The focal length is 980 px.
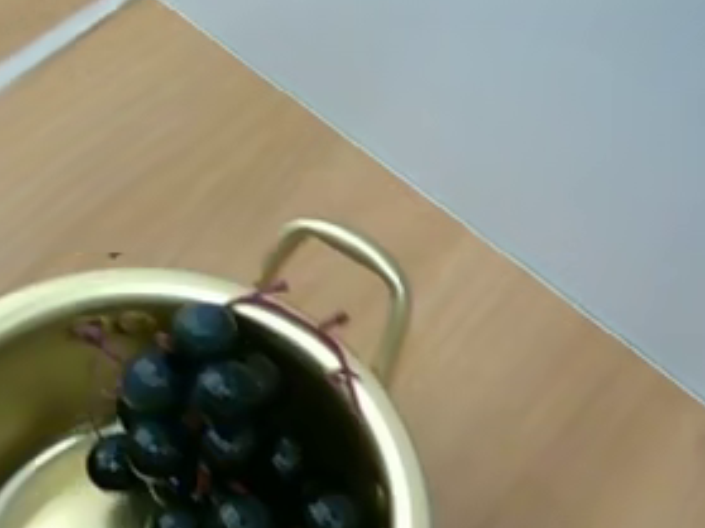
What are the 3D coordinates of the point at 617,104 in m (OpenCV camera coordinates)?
(0.090, -0.053, 0.340)

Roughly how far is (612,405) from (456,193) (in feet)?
0.37

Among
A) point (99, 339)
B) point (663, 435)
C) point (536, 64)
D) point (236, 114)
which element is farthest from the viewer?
point (236, 114)

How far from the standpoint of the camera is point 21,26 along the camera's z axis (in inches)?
18.54

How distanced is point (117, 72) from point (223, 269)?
11.8cm

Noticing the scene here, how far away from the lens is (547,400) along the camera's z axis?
390mm

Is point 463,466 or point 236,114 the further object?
point 236,114

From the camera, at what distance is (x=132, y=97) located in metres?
0.45

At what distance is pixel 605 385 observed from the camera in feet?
1.30

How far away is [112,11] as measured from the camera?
484 millimetres

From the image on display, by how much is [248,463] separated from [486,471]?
4.88 inches

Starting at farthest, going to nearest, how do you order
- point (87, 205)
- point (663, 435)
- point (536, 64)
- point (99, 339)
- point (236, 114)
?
point (236, 114), point (87, 205), point (663, 435), point (536, 64), point (99, 339)

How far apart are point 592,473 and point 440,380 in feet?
0.23

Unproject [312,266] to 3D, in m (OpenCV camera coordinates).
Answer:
(-0.017, 0.002, 0.413)

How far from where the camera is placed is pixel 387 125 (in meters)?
0.43

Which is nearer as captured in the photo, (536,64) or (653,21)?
(653,21)

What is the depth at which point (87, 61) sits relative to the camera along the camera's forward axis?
0.46 m

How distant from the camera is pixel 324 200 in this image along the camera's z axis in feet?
1.43

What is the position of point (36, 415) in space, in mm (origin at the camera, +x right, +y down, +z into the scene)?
(-97, 47, 298)

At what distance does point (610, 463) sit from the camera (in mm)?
377

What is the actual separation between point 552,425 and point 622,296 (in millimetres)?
60

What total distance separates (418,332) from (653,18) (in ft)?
0.50

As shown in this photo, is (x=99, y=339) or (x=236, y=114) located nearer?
(x=99, y=339)
